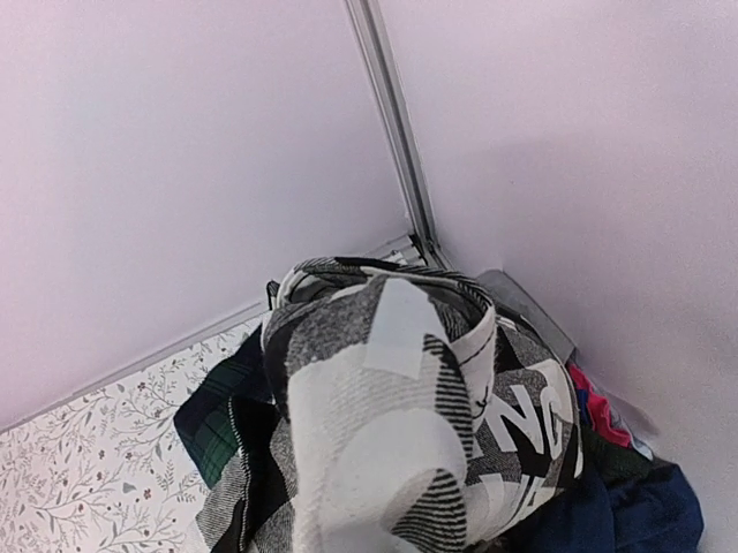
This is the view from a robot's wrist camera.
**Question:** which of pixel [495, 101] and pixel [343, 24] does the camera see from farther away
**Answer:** Pixel [343, 24] lies farther out.

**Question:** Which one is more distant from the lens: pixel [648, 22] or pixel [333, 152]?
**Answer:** pixel [333, 152]

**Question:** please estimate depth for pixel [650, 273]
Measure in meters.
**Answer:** 0.176 m.

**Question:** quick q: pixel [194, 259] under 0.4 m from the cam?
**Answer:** no

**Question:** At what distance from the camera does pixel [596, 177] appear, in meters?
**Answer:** Roughly 0.190 m.

